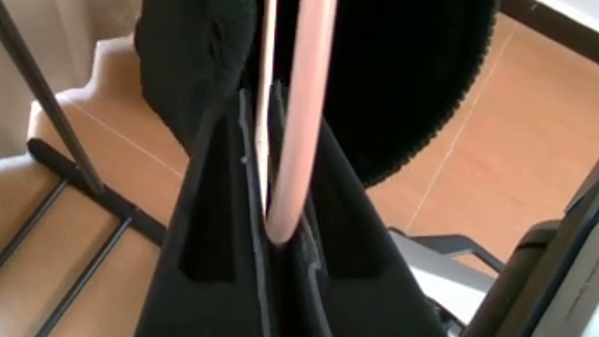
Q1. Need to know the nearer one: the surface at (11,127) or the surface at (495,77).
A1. The surface at (11,127).

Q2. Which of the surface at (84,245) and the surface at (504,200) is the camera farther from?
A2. The surface at (504,200).

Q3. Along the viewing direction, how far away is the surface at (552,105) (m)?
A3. About 1.50 m.

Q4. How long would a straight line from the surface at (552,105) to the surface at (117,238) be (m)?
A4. About 1.11 m.

